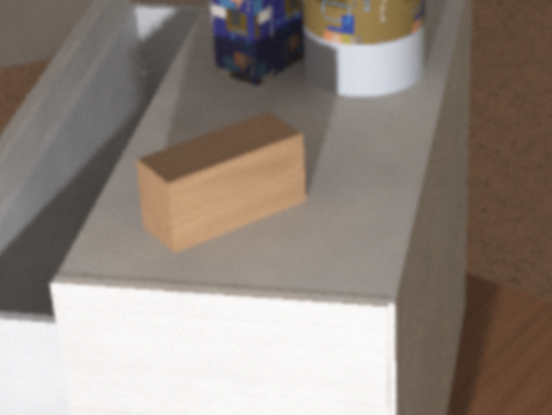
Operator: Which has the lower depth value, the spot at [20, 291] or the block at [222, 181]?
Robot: Closer: the block at [222, 181]
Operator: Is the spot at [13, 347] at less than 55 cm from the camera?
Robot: Nope.
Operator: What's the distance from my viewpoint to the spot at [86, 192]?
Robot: About 127.8 cm.
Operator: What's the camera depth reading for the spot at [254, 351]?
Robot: 94.7 cm, roughly.
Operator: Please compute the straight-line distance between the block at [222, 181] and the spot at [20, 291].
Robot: Approximately 23.8 cm.
